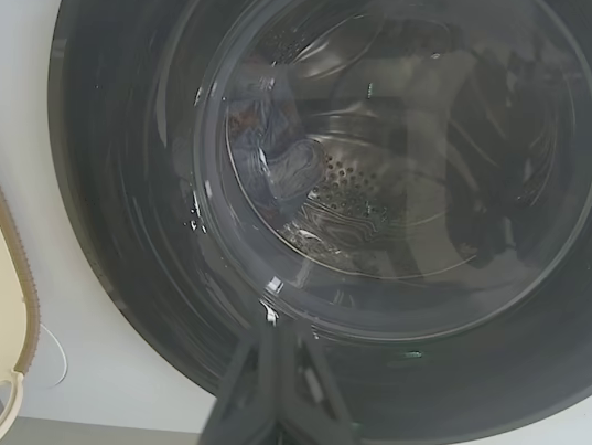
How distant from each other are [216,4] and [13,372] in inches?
13.59

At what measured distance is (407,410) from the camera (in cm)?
43.2

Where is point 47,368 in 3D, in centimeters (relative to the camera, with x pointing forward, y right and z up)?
(54.3, -25.4, -15.0)

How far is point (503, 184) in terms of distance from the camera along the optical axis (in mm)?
392

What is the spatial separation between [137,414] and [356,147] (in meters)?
0.363

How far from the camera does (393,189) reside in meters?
0.416

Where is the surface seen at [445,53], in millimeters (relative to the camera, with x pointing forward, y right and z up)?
(366, 102, 114)

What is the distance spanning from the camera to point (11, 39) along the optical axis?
1.284 feet

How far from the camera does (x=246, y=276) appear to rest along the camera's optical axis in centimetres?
44.1

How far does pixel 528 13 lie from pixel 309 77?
14.8 cm

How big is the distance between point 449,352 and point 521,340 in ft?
0.181

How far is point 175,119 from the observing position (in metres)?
0.379

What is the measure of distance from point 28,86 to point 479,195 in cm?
35.0

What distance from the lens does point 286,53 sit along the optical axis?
38.3cm

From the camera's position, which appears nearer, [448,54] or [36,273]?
[448,54]

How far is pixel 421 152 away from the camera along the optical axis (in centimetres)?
40.1

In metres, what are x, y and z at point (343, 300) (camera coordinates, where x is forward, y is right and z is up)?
(0.453, 0.040, -0.067)

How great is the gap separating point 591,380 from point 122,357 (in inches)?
16.04

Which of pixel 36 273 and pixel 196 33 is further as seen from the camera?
pixel 36 273

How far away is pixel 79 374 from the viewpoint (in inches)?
21.29
